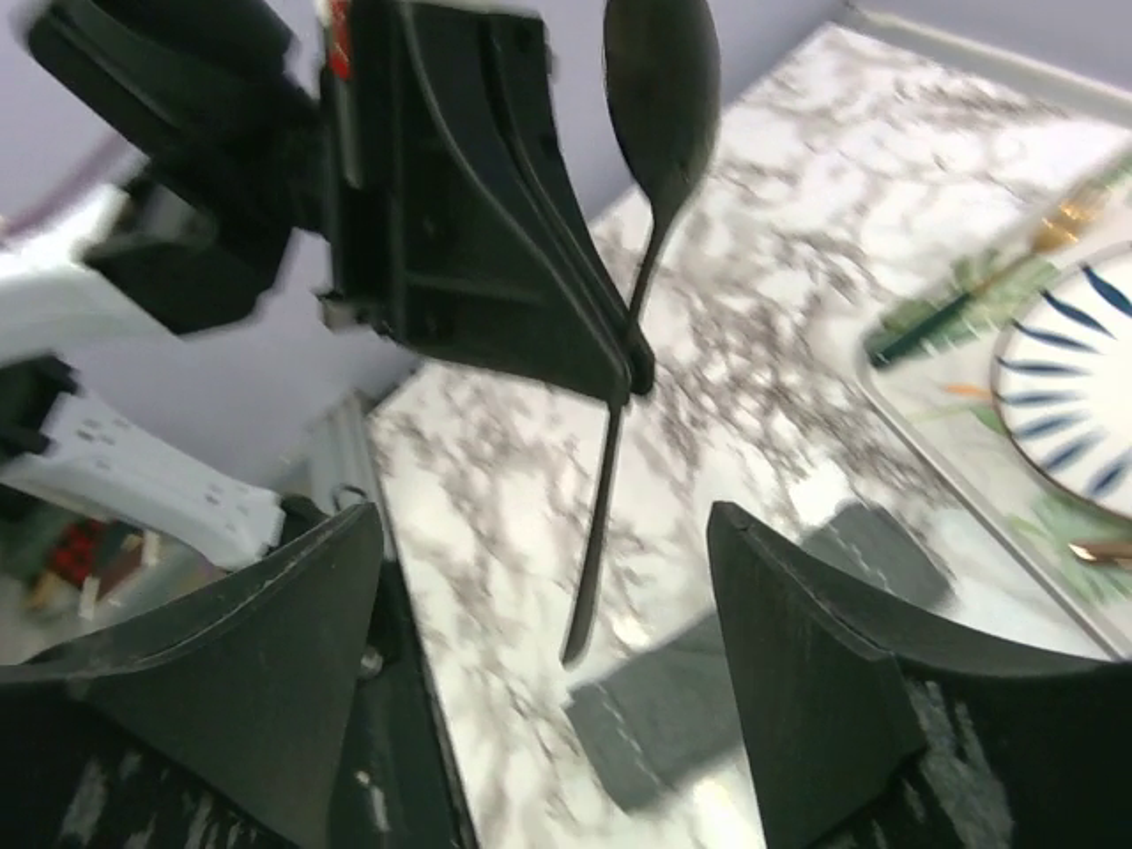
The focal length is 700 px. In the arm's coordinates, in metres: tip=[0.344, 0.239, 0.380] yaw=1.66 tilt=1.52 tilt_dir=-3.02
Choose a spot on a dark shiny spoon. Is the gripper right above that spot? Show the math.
Dark shiny spoon: at (662, 45)
Where the gripper would land: (877, 777)
Gap right in the image: about 0.054 m (as if seen from straight overhead; perspective puts the point's pixel left of the landing spot)
Gap up in the image: about 0.080 m
Image right, in the arm's axes = (cos(yaw), sin(yaw)) = (cos(1.66), sin(1.66)) = (-0.089, 0.996)
Image up, in the arm's axes = (-sin(yaw), cos(yaw)) = (-0.996, -0.089)
Move = gap right * image right + gap up * image up = 0.054 * (-0.089, 0.996) + 0.080 * (-0.996, -0.089) = (-0.084, 0.047) m
Goal = tip + move = (0.344, 0.239) + (-0.084, 0.047) = (0.260, 0.286) m
Distance to move = sqrt((-0.084)^2 + 0.047^2) = 0.096 m
Lined up (within 0.02 m)? 0.096 >= 0.02, so no
